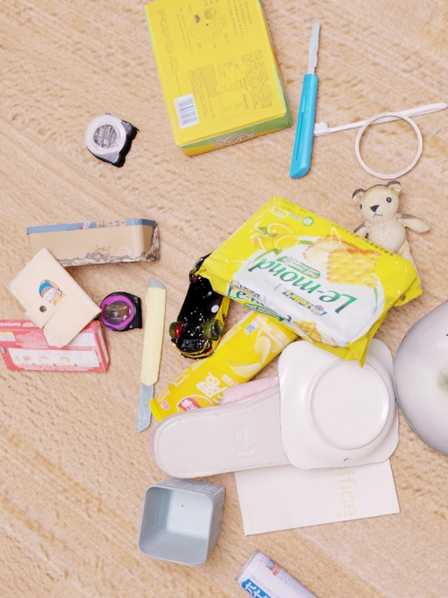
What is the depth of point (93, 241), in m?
1.02
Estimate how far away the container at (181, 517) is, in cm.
98.9
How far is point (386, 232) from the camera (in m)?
0.95
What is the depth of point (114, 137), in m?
1.07
